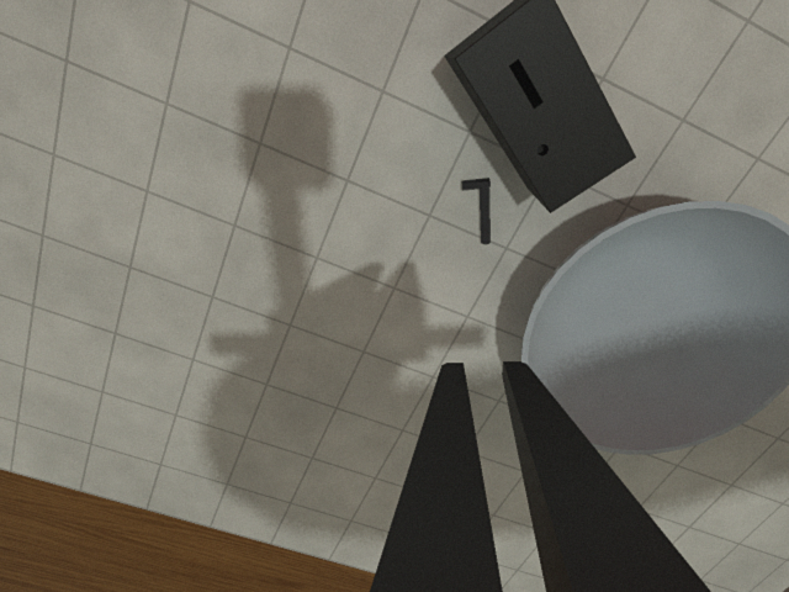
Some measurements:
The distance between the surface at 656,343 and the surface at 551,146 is 0.144m.
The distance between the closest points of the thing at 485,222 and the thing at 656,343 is 0.034m.
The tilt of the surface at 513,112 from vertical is 90 deg.
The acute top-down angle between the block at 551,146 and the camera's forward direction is 36 deg.
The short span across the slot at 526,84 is 0.004m.
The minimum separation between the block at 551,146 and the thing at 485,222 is 0.012m.
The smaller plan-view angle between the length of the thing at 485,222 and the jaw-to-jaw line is 87 deg.
